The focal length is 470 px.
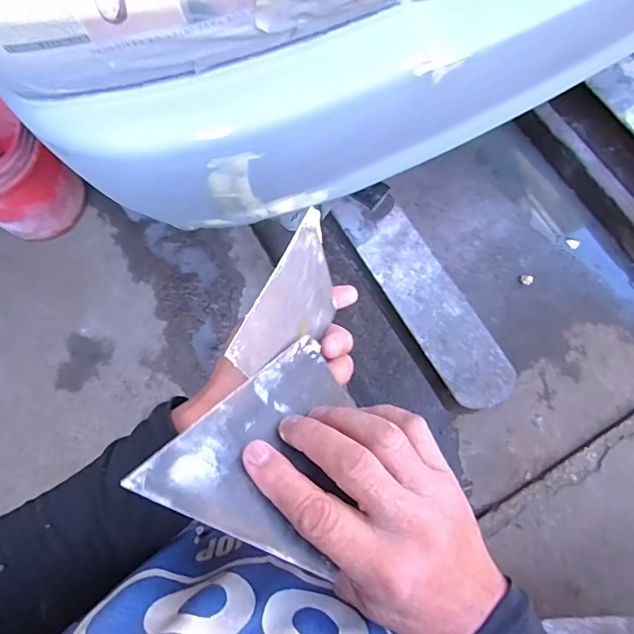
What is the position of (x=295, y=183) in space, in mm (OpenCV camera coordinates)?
(-25, -160, 563)

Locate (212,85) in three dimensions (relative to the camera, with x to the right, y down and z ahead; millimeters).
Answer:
(-96, -212, 430)

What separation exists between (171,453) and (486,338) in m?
0.793

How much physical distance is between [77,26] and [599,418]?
4.810 feet

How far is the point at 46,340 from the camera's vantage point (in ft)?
4.555

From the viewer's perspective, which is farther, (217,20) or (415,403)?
(415,403)

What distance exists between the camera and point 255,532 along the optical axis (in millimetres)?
217

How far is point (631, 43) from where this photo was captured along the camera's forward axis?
2.126 ft

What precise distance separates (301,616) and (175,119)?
1.400 ft

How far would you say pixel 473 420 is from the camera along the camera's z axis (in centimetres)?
137.7

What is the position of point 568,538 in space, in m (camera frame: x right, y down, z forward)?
(0.648, 0.570, 1.210)

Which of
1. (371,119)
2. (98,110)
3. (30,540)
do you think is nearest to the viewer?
(30,540)

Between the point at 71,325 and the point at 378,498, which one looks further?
the point at 71,325

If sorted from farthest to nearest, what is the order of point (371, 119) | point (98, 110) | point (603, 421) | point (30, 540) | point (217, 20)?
point (603, 421) > point (371, 119) > point (98, 110) > point (217, 20) > point (30, 540)

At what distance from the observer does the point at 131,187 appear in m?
0.520

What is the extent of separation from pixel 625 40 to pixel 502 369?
0.546m

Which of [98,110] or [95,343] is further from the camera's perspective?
[95,343]

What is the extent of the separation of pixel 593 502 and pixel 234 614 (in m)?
1.301

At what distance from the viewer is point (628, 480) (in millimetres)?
1231

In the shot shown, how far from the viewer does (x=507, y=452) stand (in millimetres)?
1327

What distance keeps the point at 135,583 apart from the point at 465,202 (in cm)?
152.5

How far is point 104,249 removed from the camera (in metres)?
1.459

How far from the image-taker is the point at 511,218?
60.93 inches
